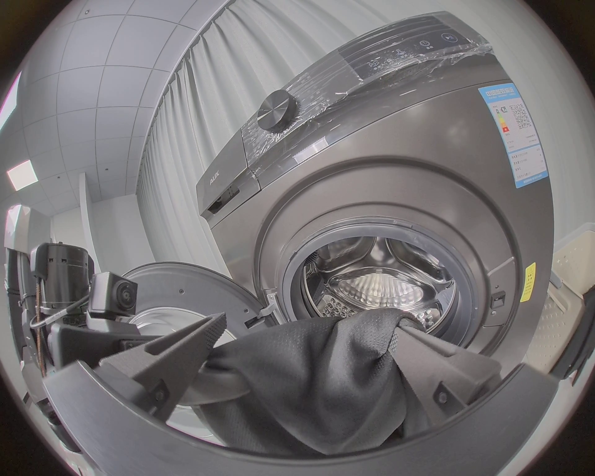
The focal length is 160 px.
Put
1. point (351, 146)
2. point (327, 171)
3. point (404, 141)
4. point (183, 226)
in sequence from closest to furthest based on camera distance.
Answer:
1. point (404, 141)
2. point (351, 146)
3. point (327, 171)
4. point (183, 226)

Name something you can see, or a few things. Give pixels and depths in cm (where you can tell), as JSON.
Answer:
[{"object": "drum", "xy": [377, 289], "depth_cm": 49.4}, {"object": "garment", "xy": [310, 384]}]

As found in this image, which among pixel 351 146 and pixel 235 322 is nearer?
pixel 351 146

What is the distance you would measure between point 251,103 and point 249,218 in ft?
3.001

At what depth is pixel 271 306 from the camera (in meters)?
0.324

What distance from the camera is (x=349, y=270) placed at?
1.771 feet

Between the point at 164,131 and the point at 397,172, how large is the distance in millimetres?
2482

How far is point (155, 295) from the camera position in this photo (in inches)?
9.15

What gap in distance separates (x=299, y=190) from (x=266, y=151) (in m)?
0.073

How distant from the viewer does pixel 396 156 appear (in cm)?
14.1

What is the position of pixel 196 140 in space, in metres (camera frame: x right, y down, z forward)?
(-0.834, -0.794, 1.050)

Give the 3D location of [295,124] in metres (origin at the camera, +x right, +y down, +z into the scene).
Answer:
(-0.003, -0.139, 0.173)

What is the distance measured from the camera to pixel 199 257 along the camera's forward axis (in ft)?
4.889

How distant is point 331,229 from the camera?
21.1cm

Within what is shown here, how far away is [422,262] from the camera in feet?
1.316

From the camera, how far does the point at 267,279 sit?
0.323 m

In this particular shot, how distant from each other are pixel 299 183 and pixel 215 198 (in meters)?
0.189

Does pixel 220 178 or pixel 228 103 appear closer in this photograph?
pixel 220 178
